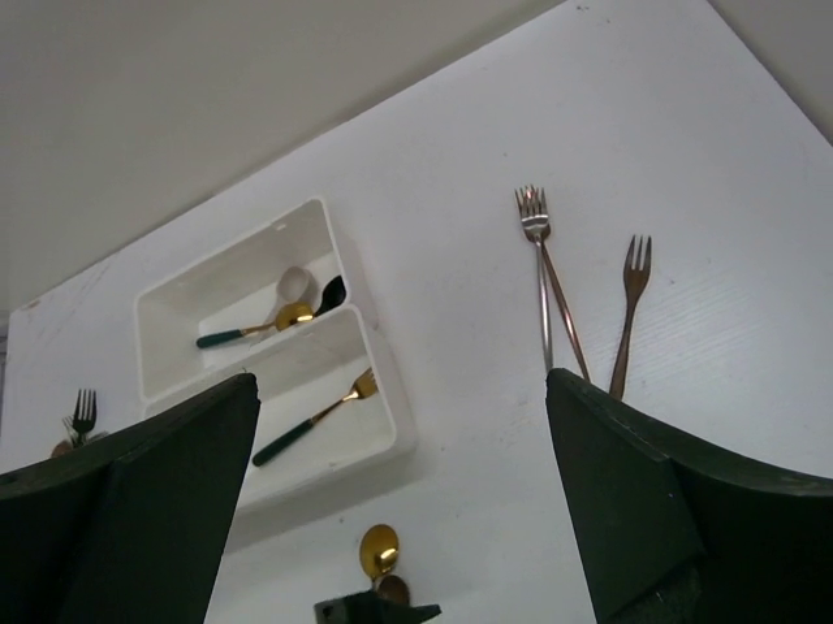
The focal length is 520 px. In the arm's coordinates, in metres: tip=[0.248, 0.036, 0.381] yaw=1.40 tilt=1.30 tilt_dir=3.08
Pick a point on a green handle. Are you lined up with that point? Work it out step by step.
Green handle: at (319, 416)
Spot straight below the gripper: (568, 481)
Offset right in the picture ≈ -0.251 m
Offset up in the picture ≈ 0.077 m
Picture right, in the arm's axes = (cos(yaw), sin(yaw)) = (cos(1.40), sin(1.40)) = (0.170, 0.985)
Picture up, in the arm's axes = (-sin(yaw), cos(yaw)) = (-0.985, 0.170)
Move = offset right × picture right + offset up × picture up = -0.251 × (0.170, 0.985) + 0.077 × (-0.985, 0.170) = (-0.119, -0.234) m
Goal = tip + move = (0.248, 0.036) + (-0.119, -0.234) = (0.129, -0.198) m
Length of the move = √((-0.119)² + (-0.234)²) = 0.263 m
Lined up (within 0.02 m)? 0.263 ≥ 0.02, so no
